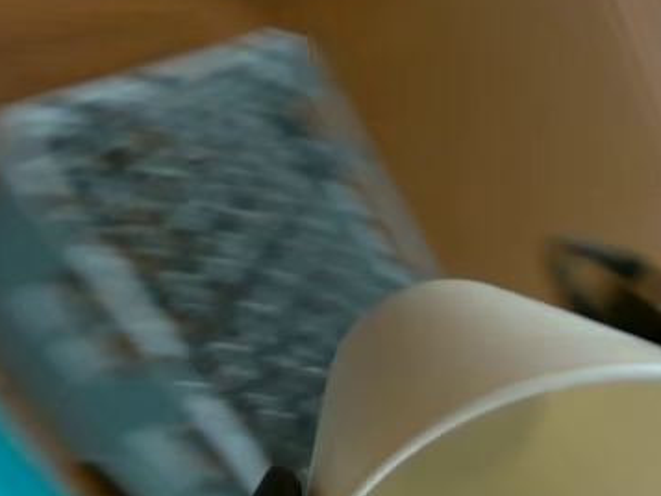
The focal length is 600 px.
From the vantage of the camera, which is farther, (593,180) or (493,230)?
(493,230)

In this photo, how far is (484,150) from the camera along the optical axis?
76.3cm

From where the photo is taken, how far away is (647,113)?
695 millimetres

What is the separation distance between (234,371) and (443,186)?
1.539 feet

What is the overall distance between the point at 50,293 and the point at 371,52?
1.917ft

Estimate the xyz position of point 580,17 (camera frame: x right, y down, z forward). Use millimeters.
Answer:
(278, -256, 692)

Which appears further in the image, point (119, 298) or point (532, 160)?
point (532, 160)

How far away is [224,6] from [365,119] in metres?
0.225

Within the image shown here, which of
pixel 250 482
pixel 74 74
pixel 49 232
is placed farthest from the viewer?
pixel 74 74

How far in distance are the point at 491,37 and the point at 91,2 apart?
17.57 inches

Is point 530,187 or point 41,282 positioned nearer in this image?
point 41,282

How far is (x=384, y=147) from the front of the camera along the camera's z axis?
80.2cm

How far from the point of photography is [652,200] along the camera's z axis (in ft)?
2.352

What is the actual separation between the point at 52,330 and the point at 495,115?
59.7 centimetres

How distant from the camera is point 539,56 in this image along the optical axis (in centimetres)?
71.5

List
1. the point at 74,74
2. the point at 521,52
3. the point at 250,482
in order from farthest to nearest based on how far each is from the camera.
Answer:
the point at 521,52
the point at 74,74
the point at 250,482

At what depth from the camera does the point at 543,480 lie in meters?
0.138

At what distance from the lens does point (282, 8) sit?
0.796m

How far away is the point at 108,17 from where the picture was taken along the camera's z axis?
53.8 cm

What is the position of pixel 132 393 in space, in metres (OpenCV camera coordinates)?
(-0.104, 0.077, 0.309)

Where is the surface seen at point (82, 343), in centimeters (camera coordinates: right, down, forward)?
(-12.8, 4.9, 30.4)

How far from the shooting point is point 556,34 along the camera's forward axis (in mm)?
704

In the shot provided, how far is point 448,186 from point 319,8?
28.0cm
